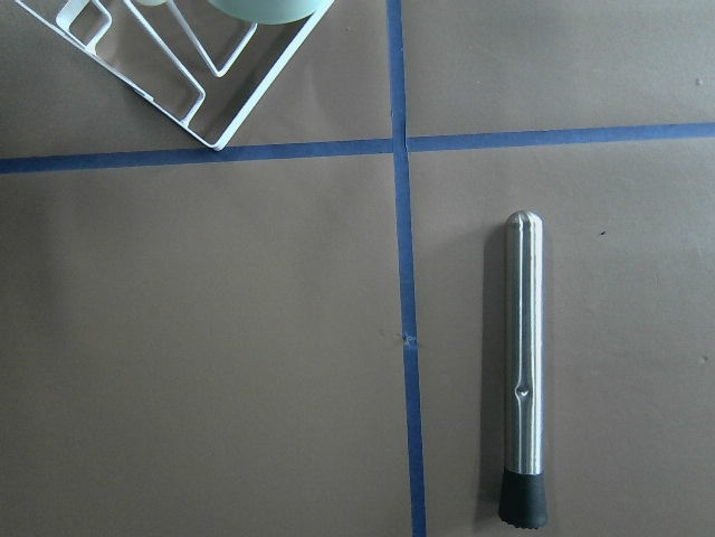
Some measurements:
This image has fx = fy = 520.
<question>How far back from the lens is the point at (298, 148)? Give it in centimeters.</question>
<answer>35.2 centimeters.</answer>
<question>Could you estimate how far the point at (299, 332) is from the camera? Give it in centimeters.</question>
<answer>35.8 centimeters.</answer>
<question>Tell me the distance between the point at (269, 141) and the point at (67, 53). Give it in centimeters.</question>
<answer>14.6 centimeters.</answer>
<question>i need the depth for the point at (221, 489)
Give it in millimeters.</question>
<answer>362 millimeters.</answer>
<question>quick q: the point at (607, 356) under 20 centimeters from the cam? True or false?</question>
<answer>False.</answer>
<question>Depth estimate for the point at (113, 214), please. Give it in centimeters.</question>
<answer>35.2 centimeters.</answer>
